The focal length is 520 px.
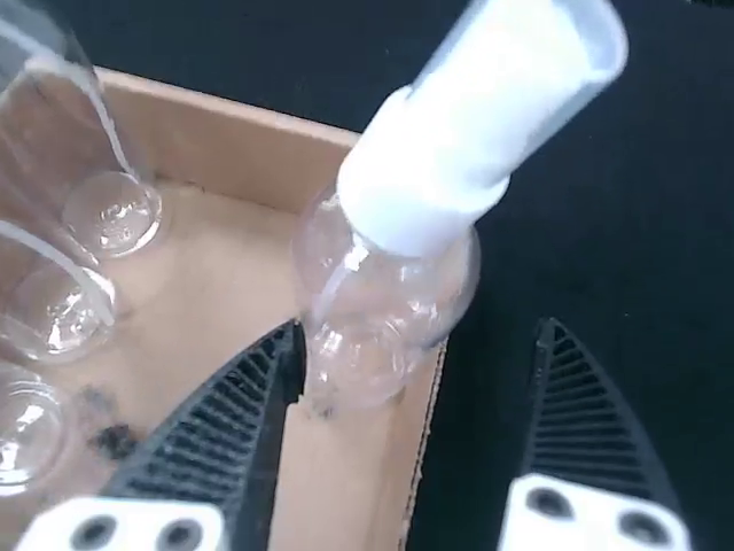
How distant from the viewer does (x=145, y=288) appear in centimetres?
19.3

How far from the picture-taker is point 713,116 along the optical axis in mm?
231

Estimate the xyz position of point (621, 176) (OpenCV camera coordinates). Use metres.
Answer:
(0.109, -0.039, 0.219)

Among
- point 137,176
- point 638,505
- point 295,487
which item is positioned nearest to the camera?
point 638,505

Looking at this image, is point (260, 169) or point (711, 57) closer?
point (260, 169)

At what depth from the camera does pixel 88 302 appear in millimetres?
188

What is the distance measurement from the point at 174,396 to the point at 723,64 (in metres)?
0.28

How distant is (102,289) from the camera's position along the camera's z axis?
7.46 inches

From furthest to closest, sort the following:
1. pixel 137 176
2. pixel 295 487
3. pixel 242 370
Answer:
1. pixel 137 176
2. pixel 295 487
3. pixel 242 370

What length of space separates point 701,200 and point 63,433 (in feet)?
0.84

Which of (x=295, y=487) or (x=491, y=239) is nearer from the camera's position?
(x=295, y=487)

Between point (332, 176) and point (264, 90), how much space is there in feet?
0.27

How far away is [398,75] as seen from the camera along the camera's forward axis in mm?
238

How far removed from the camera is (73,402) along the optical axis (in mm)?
176

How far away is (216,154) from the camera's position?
7.32 inches

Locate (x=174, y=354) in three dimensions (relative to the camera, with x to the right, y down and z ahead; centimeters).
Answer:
(-6.5, 3.0, 18.4)

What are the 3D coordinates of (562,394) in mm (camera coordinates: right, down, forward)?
(40, 25, 103)

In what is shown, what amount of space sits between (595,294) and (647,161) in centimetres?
6.8

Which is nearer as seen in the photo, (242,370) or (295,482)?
(242,370)

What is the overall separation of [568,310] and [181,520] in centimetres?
16.2

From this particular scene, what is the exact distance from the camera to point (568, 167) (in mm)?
220

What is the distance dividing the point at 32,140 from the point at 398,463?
0.16 metres

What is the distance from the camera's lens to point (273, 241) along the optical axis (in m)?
0.20
